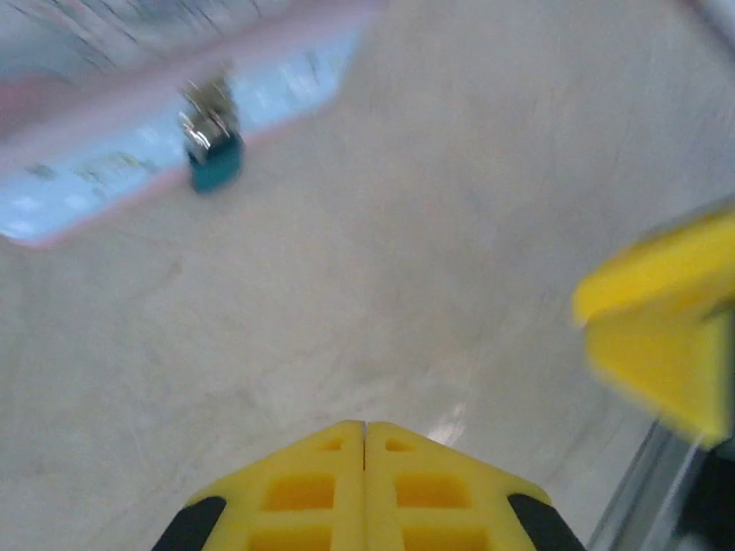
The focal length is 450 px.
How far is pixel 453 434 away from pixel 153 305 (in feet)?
0.493

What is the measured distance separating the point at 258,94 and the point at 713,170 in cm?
34.6

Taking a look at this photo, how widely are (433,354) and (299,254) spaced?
0.272 feet

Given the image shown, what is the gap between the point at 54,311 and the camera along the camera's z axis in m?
0.177

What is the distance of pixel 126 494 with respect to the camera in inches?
6.72

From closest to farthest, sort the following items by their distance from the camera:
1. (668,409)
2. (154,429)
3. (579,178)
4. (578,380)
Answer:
(668,409)
(154,429)
(578,380)
(579,178)

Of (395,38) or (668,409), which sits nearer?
(668,409)

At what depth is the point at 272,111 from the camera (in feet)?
0.679

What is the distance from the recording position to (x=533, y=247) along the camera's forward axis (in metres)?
0.264

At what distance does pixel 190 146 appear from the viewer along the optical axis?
0.178 metres

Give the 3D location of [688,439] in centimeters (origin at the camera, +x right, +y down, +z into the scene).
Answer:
(19.6, 9.7, 26.6)

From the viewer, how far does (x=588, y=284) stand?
0.165 metres

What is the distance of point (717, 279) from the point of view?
122 millimetres

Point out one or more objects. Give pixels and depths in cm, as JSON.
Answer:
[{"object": "padlock", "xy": [211, 161], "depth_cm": 18.7}]

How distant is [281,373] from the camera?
20.0cm

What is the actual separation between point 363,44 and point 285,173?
99mm

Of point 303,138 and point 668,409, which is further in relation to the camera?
point 303,138

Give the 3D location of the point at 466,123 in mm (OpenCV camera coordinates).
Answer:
(64, -92, 270)
